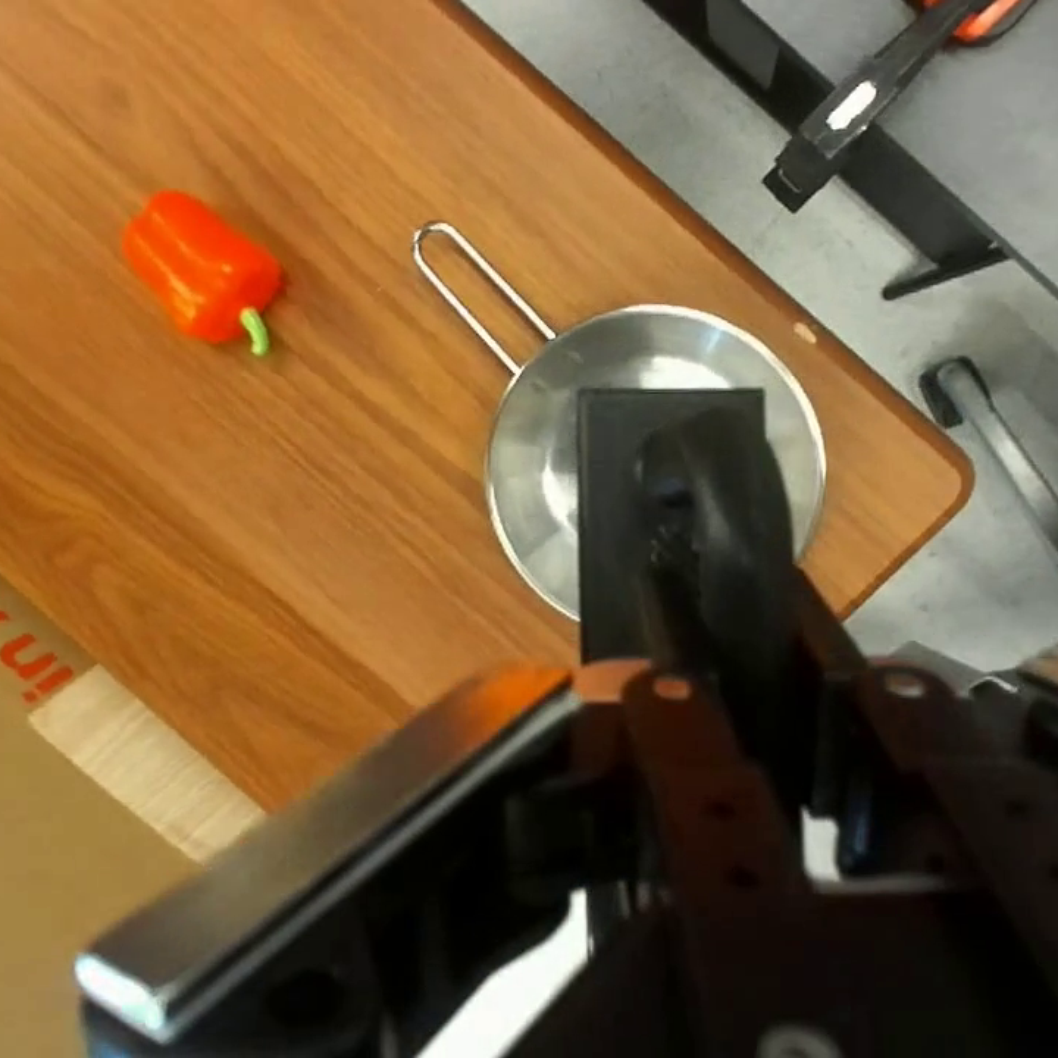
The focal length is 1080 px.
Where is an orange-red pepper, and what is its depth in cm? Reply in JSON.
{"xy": [202, 266], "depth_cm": 43.7}
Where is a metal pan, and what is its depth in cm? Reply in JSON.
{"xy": [645, 347], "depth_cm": 44.0}
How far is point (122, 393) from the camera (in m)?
0.501
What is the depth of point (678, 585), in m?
0.162
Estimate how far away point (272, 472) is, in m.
0.495
